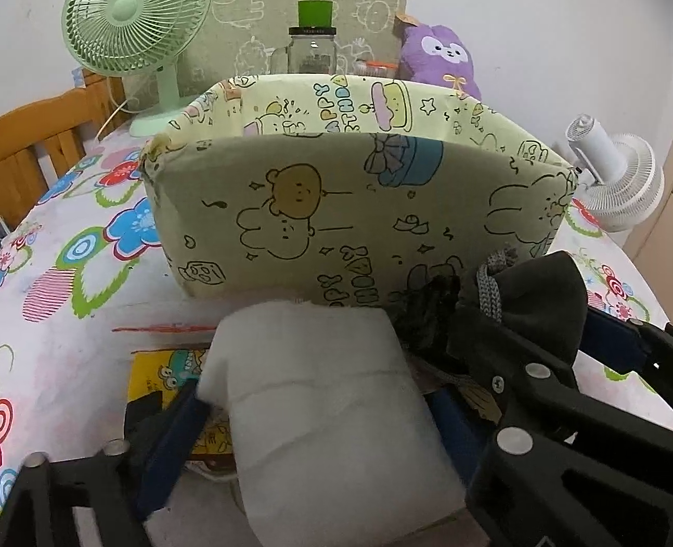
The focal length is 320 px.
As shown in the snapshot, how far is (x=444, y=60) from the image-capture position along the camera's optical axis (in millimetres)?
435

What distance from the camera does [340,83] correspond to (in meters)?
0.214

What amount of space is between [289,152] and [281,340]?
0.202ft

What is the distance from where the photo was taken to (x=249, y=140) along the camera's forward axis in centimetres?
9.9

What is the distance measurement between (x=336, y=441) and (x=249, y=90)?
0.235m

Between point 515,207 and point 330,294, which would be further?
point 330,294

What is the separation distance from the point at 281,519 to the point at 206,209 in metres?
0.105

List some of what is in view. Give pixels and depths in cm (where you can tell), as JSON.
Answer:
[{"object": "white foam block", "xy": [330, 426], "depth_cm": 8.1}, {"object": "dark grey drawstring pouch", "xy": [523, 296], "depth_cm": 10.3}, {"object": "yellow packet", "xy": [158, 375], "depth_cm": 11.2}, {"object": "purple plush toy", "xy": [440, 56], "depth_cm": 43.5}, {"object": "green desk fan", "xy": [133, 16]}, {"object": "green lid", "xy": [315, 15]}]

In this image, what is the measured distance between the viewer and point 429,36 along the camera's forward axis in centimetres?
44.2

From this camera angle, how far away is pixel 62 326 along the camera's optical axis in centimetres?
15.2

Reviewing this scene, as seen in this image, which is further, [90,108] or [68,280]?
[90,108]

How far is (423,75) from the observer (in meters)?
0.452

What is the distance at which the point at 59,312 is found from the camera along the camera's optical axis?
6.27 inches

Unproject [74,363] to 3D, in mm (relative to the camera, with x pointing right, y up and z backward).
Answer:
(-152, -50, -135)

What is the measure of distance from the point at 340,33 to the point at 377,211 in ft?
1.837

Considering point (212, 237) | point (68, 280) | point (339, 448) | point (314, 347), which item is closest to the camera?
point (339, 448)

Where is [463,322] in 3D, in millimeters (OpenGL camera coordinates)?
(44, -16, -104)

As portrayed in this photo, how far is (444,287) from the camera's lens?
0.473ft
